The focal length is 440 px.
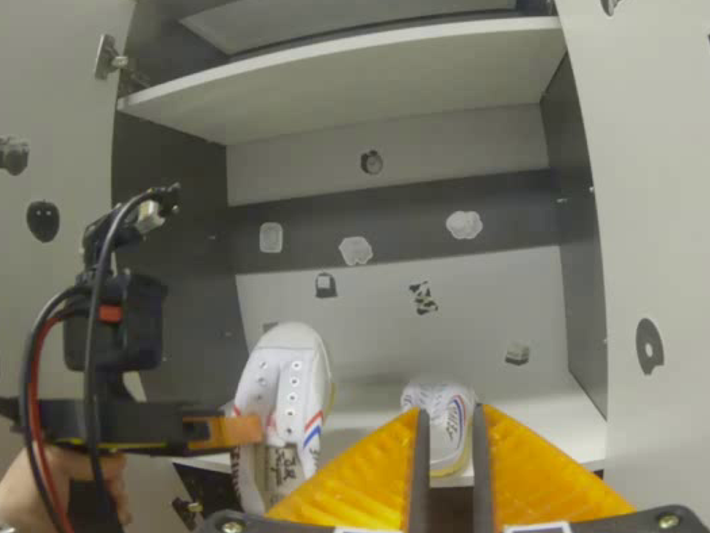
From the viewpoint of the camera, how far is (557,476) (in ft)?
0.297

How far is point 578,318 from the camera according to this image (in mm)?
480

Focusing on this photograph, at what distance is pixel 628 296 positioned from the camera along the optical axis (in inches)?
8.92

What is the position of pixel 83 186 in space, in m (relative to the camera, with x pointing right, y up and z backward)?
(-0.274, 0.080, -0.363)

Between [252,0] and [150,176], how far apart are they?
30.0 centimetres

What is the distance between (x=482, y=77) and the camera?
439mm

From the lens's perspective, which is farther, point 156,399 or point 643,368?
point 156,399

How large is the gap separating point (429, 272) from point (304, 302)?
19.3 cm

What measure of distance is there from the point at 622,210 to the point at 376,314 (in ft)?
1.440

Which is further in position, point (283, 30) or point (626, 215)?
point (283, 30)

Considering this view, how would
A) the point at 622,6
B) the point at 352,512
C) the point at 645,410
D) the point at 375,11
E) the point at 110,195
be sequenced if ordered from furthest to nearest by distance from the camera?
the point at 375,11 → the point at 110,195 → the point at 645,410 → the point at 622,6 → the point at 352,512

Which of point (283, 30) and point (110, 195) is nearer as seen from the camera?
point (110, 195)

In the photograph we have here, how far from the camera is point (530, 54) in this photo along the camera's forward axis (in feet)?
1.179

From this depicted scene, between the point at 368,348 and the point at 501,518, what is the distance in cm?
55.6

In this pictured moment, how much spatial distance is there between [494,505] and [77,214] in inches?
16.58

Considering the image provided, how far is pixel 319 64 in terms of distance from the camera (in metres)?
0.386

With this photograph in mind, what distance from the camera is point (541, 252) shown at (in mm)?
561

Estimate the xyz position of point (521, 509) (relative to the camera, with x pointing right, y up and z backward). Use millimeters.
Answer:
(34, -65, -80)

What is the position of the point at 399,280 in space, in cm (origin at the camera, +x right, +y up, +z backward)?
(6.3, -2.3, -61.3)

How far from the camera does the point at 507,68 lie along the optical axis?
1.319 ft

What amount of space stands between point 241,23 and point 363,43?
31.3cm

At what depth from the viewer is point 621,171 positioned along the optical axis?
214 millimetres

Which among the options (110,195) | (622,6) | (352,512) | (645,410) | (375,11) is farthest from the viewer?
(375,11)
